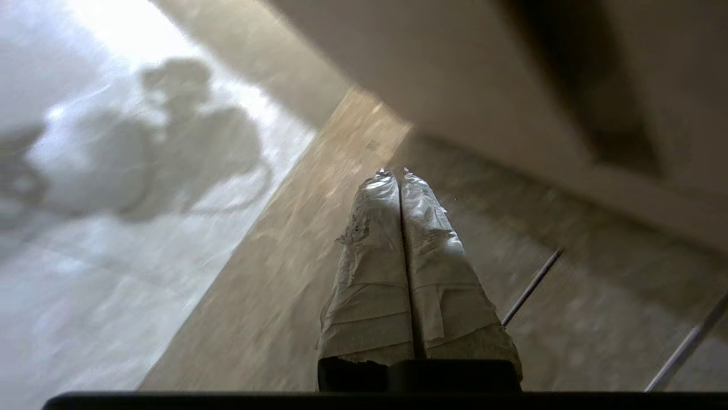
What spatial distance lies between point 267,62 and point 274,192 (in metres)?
0.218

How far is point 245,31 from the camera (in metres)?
0.505

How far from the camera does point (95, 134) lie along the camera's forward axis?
0.474 meters

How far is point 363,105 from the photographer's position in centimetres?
57.9

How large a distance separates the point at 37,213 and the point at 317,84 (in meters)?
0.429

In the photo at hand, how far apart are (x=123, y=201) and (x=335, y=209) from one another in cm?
31.3

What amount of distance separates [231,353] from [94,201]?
0.292 meters

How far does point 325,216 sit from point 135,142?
28.0cm

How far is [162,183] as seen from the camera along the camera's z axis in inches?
21.42

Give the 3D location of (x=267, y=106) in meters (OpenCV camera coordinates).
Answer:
(-0.152, -0.154, 0.564)

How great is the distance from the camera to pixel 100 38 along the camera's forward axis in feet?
1.426

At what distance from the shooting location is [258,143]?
0.584 metres

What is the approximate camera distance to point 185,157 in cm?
54.1

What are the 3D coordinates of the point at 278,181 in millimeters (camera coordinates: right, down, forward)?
(-153, -41, 638)

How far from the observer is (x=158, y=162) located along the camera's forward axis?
527 mm

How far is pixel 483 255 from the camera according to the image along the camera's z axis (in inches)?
12.73

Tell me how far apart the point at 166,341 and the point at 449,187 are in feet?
2.035

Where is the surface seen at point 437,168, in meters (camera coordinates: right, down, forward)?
(0.079, -0.041, 0.409)
